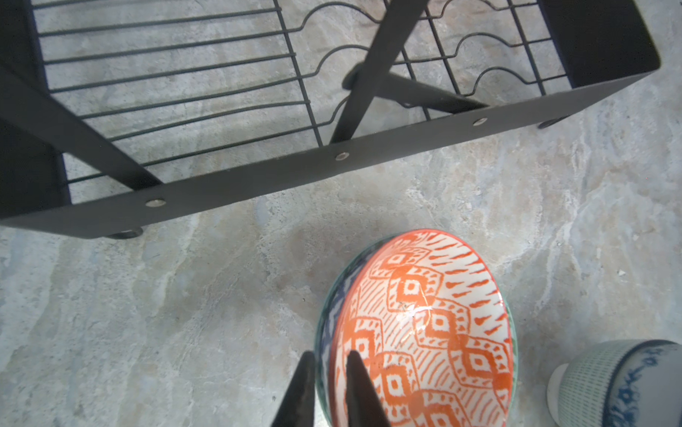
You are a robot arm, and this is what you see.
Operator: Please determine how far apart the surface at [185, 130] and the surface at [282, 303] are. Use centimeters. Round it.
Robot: It comes to 13 cm.
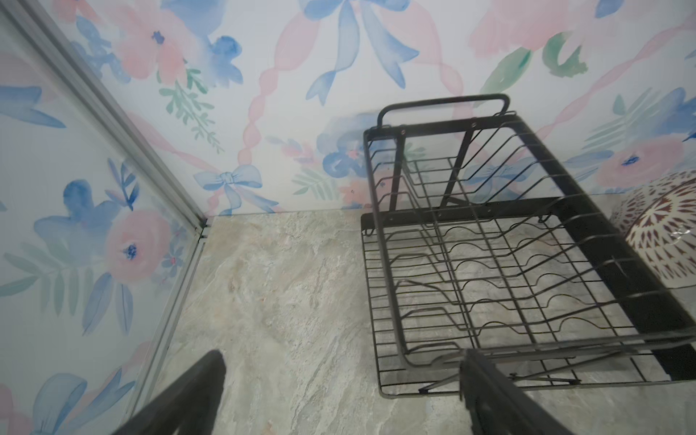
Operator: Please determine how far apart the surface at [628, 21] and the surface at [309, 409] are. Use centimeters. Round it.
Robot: It comes to 65 cm.
